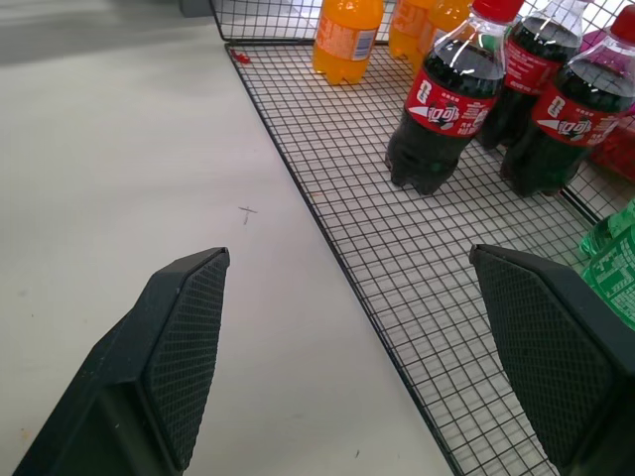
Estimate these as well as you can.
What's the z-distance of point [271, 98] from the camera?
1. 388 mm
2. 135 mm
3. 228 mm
1
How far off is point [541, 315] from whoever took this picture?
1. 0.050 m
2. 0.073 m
2
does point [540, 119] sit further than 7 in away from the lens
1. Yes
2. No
1
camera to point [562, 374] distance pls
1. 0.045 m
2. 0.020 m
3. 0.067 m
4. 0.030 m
3
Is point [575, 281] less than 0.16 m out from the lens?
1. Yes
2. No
1
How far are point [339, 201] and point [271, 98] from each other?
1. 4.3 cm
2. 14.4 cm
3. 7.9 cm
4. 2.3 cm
2
